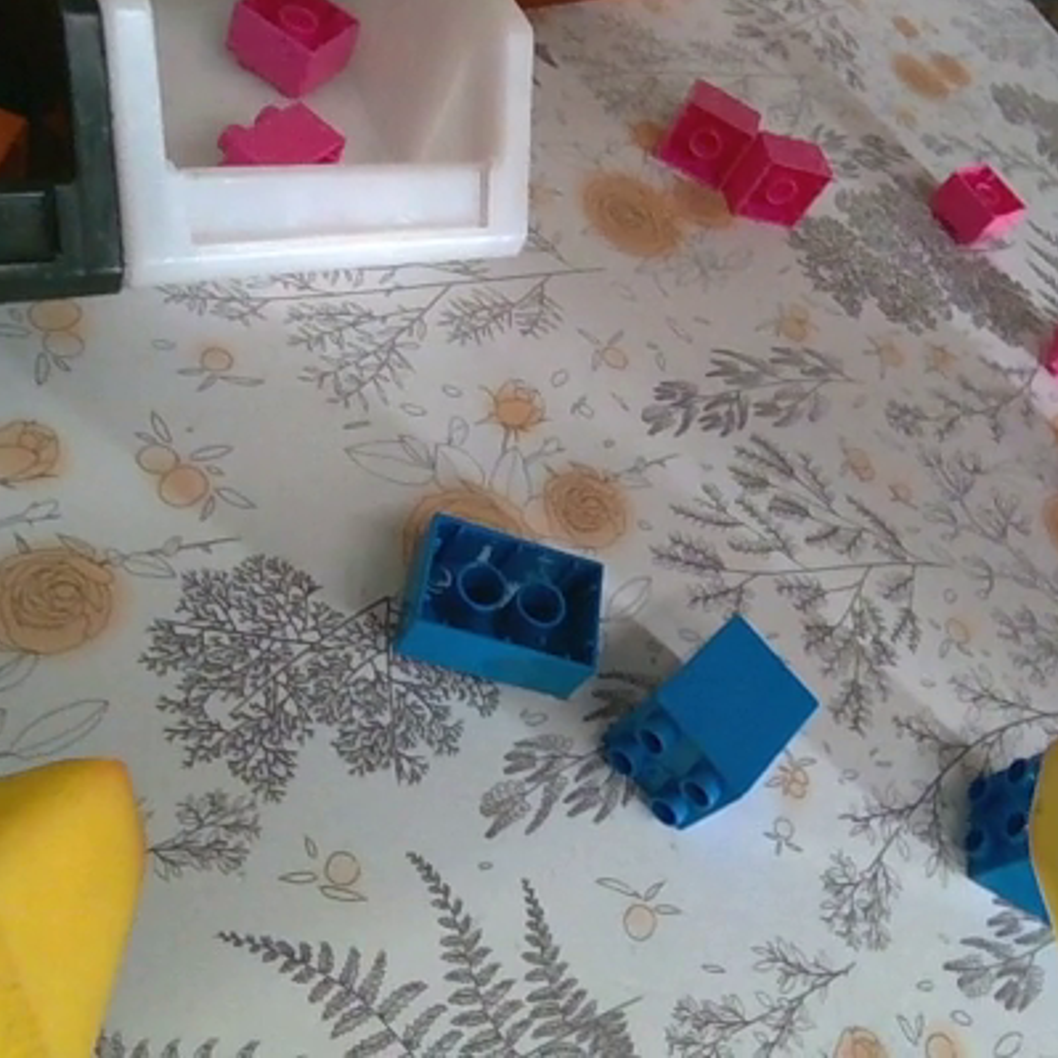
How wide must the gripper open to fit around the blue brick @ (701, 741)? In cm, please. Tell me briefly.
Roughly 3.1 centimetres.
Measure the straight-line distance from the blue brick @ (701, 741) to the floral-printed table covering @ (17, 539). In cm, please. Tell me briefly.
~16.7 centimetres
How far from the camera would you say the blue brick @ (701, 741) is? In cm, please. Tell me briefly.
Maybe 24.6 centimetres.
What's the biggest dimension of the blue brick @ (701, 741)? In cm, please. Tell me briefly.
About 4.8 centimetres.
